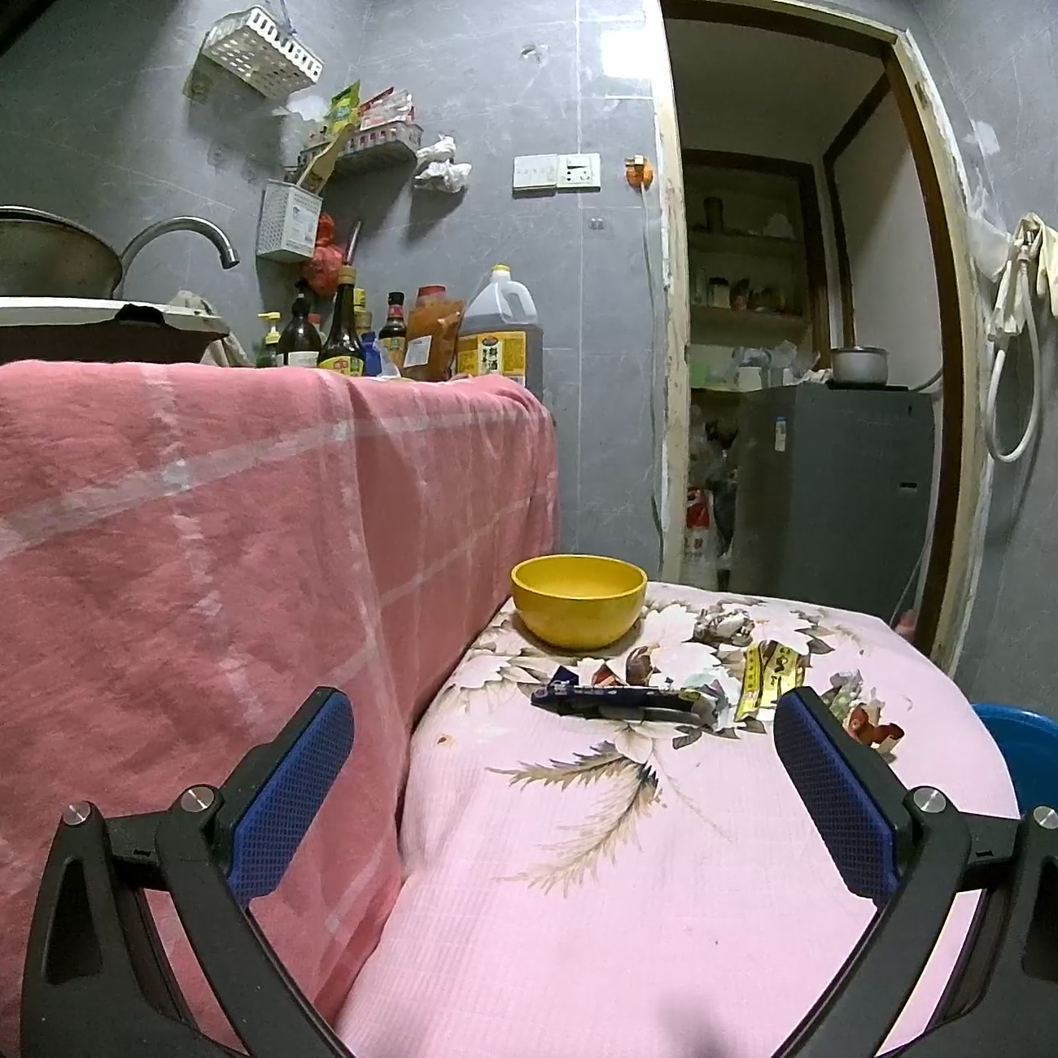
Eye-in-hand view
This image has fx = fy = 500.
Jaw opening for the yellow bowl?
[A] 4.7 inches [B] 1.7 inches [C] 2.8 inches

A

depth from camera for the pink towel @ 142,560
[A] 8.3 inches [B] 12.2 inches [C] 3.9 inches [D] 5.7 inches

C

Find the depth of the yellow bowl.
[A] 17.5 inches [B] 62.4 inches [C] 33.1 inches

A

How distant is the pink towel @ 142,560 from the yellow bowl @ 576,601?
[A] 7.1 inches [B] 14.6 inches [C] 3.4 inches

B

